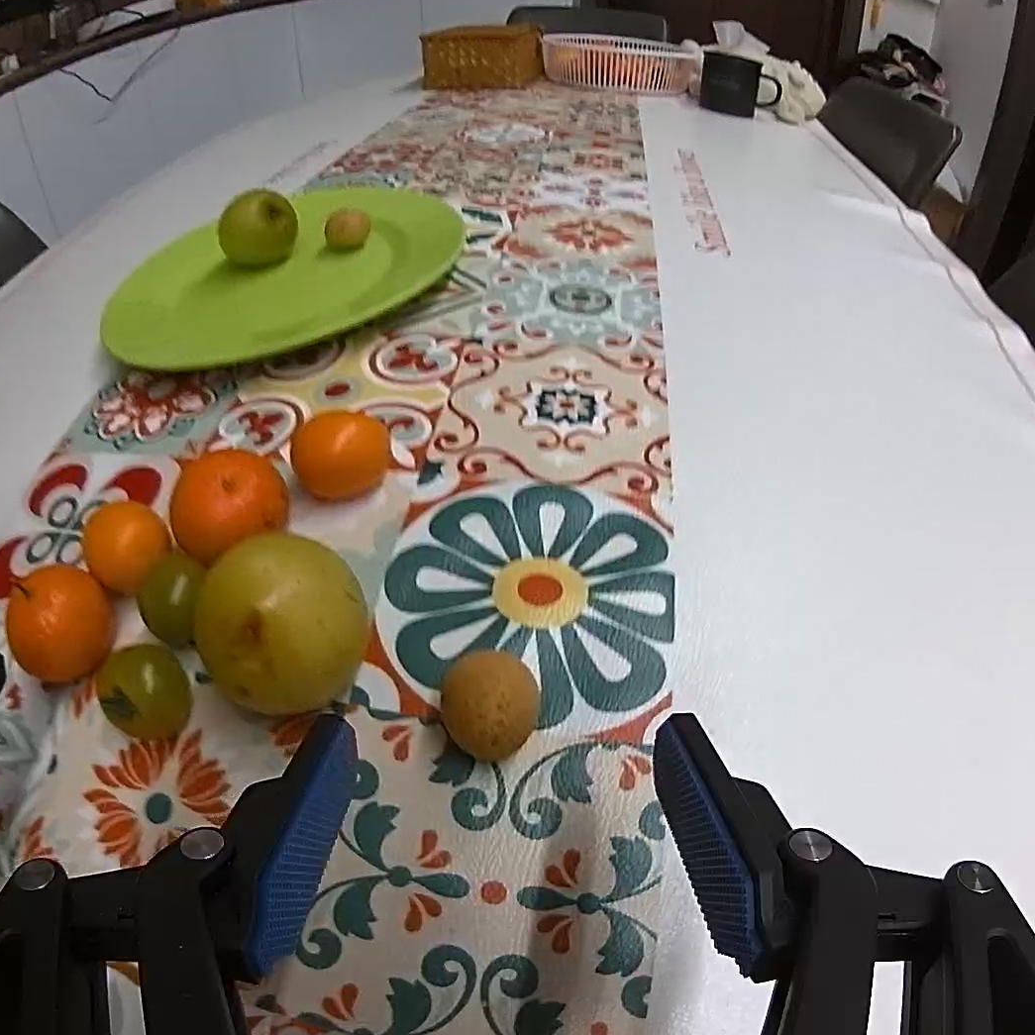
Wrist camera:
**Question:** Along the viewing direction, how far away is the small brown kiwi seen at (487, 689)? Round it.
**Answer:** 15 cm

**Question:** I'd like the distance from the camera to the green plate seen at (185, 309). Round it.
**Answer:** 30 cm

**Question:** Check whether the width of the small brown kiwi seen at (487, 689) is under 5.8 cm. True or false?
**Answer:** true

